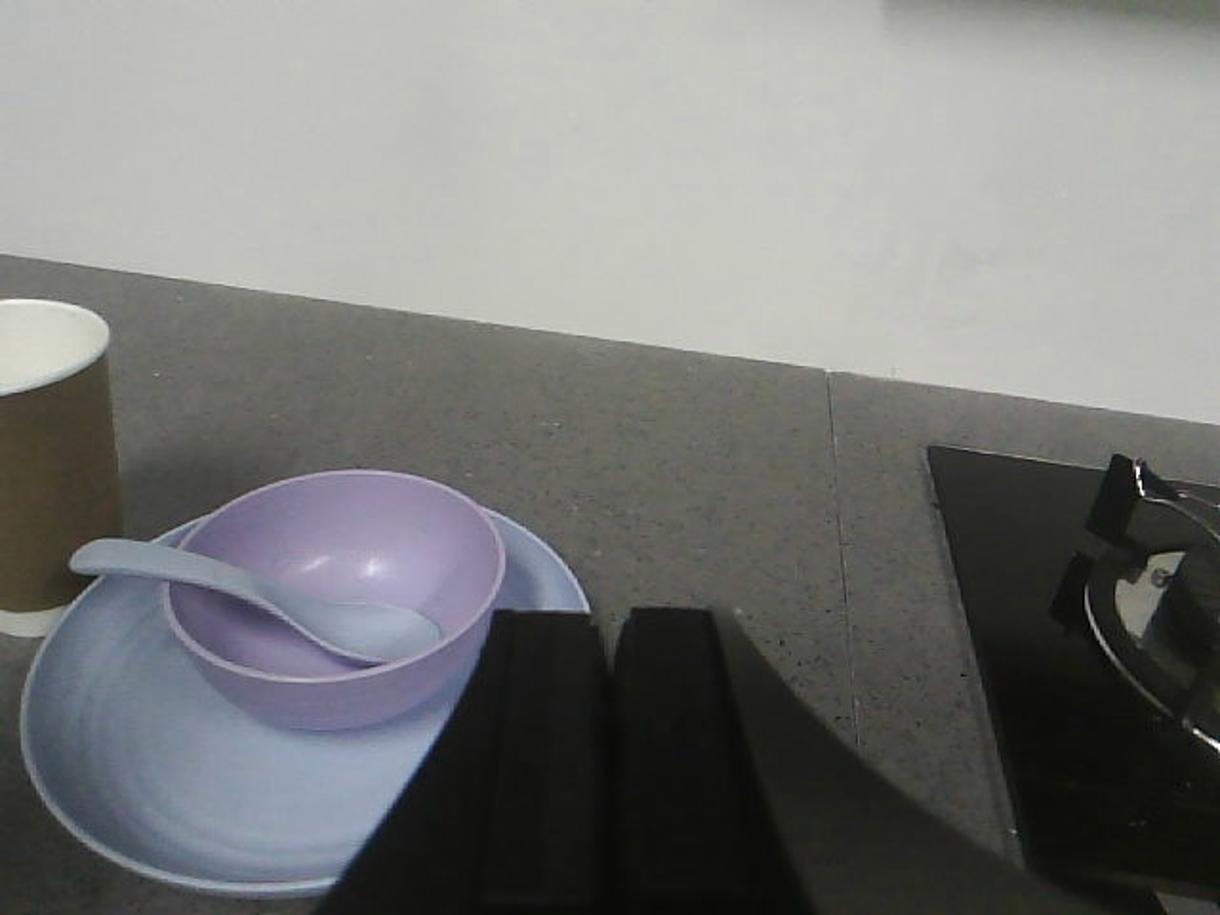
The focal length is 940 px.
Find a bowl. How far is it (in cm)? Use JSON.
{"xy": [340, 534], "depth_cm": 44.1}
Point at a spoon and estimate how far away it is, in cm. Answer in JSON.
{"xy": [366, 633], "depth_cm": 41.8}
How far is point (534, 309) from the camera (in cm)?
74.2
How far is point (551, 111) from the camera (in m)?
0.67
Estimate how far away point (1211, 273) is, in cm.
64.6
